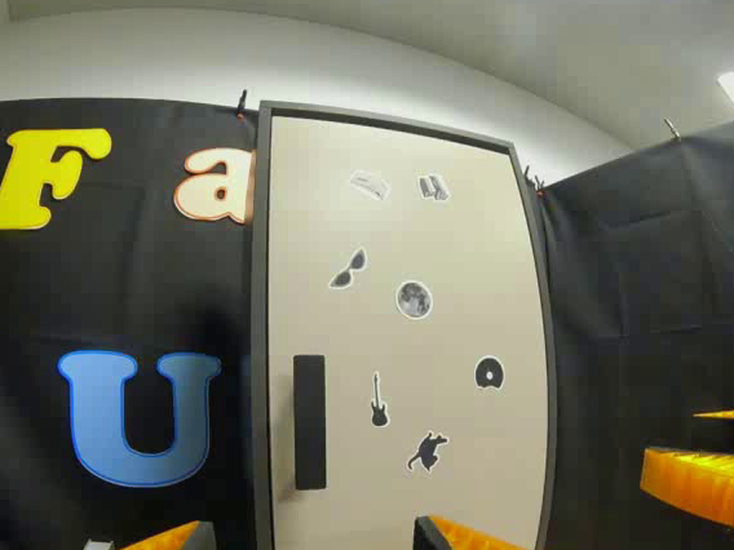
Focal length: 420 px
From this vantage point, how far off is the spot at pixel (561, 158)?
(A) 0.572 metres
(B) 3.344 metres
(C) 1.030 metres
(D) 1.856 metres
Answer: (D) 1.856 metres
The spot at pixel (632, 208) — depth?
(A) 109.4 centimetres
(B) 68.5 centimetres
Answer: (A) 109.4 centimetres
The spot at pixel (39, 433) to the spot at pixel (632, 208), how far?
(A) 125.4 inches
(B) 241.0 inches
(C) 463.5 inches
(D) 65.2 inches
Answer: (D) 65.2 inches
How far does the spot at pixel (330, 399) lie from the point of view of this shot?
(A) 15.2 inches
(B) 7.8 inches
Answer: (A) 15.2 inches
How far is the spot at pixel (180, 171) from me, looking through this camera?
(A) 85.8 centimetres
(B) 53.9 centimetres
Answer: (A) 85.8 centimetres
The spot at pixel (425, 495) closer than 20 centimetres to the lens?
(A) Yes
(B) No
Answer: (B) No
